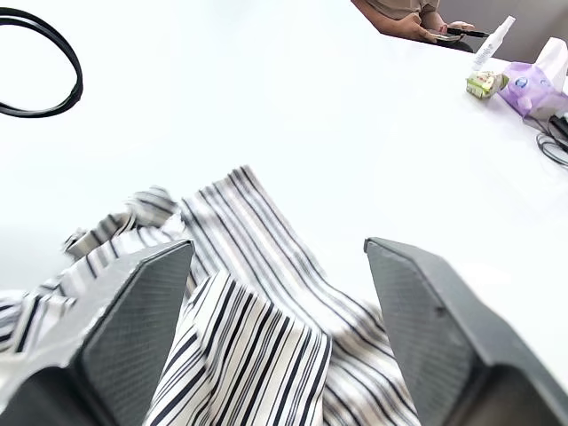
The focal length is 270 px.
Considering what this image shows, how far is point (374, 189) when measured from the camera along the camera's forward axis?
339 millimetres

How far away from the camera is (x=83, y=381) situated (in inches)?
1.98

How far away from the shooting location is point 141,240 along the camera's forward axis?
229 millimetres

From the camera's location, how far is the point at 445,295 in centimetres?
6.1

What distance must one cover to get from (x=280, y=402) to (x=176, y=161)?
24.6cm

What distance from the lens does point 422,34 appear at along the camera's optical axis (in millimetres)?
918

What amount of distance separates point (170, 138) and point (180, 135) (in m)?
0.01

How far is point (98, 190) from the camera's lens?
24.9cm

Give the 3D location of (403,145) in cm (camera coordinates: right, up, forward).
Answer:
(18.5, 12.8, 41.2)

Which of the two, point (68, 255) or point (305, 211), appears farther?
point (305, 211)

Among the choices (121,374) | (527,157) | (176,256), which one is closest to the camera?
(121,374)

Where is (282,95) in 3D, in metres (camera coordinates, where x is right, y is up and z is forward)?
(0.000, 0.204, 0.412)

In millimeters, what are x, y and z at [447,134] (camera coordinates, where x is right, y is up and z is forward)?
(283, 162, 462)

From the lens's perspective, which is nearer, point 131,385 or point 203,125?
point 131,385

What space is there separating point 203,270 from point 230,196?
8.8 cm

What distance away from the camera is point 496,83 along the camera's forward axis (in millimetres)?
567

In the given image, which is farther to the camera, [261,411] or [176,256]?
[261,411]

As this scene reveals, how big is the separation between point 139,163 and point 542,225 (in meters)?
0.53

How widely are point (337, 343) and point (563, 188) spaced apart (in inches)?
20.63

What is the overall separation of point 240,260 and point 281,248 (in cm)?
4.1

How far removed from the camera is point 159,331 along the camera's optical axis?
7.7 cm

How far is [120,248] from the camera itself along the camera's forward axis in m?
0.22

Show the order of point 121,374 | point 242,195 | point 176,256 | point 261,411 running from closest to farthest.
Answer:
point 121,374 → point 176,256 → point 261,411 → point 242,195
